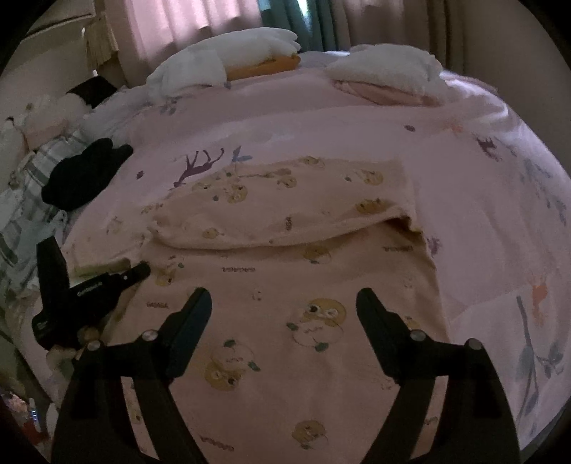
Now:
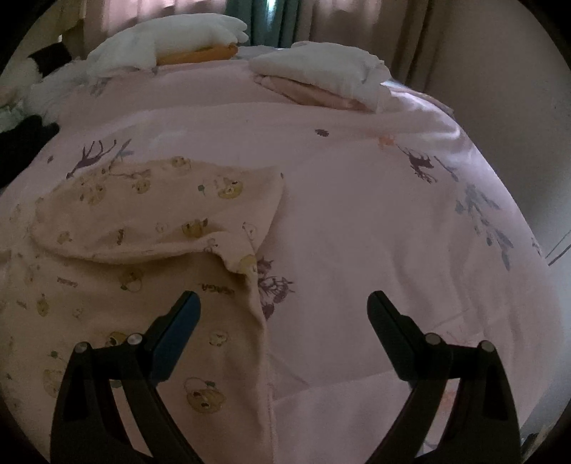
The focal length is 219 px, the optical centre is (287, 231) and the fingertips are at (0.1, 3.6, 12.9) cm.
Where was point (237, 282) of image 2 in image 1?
[413, 240]
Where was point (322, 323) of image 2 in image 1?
[462, 264]
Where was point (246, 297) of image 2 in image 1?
[422, 249]
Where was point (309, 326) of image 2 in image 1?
[456, 266]
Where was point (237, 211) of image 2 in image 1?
[392, 192]
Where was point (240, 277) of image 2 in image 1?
[417, 235]
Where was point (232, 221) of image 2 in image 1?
[393, 199]
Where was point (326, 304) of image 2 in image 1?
[461, 251]
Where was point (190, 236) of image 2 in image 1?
[365, 212]
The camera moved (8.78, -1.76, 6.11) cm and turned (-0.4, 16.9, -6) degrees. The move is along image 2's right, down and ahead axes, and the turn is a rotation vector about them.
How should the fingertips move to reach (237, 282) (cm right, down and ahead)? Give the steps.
In image 1: (413, 240)
Lens distortion: too large to triangulate
Estimated depth ≈ 14.2 cm
Right of the camera ≈ -3.3 cm
Down from the camera ≈ 3.5 cm
From the fingertips = (right, down, depth) - fingertips = (-3.3, 3.5, 14.2) - (0.1, 3.6, 12.9) = (-3.4, -0.1, 1.3) cm
Between the fingers? maybe
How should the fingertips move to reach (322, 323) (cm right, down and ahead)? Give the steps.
In image 1: (462, 264)
Lens distortion: too large to triangulate
Estimated depth ≈ 13.7 cm
Right of the camera ≈ 2.4 cm
Down from the camera ≈ 6.3 cm
From the fingertips = (right, down, depth) - fingertips = (2.4, 6.3, 13.7) - (0.1, 3.6, 12.9) = (2.3, 2.7, 0.8) cm
Between the fingers? no
